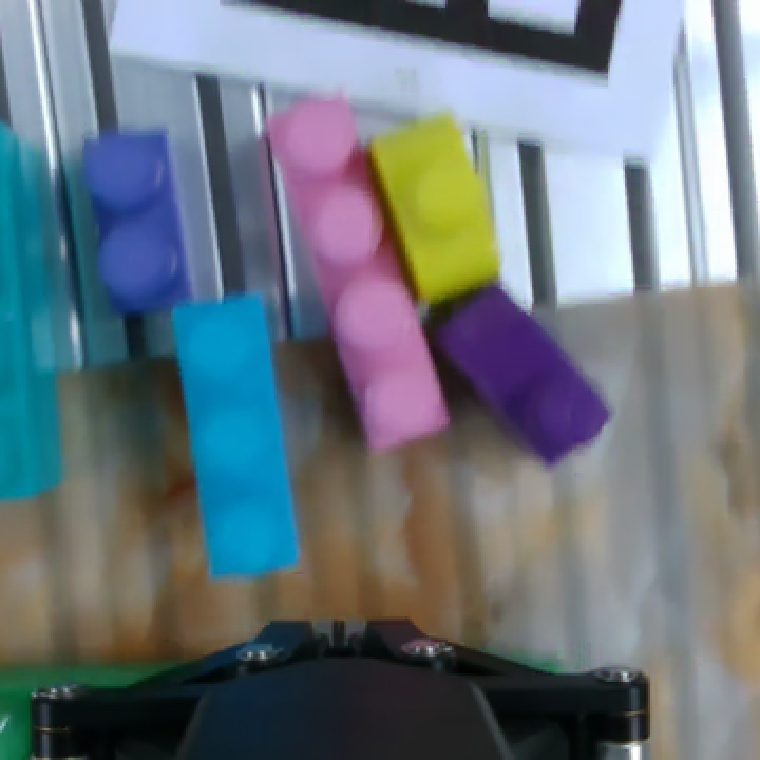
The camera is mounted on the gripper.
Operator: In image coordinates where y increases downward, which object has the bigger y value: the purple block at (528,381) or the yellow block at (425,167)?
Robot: the purple block
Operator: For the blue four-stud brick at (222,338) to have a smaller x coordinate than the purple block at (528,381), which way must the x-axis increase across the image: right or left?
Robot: right
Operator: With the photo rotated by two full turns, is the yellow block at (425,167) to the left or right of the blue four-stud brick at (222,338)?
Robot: right
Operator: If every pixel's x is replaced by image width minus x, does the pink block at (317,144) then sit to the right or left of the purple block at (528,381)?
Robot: right
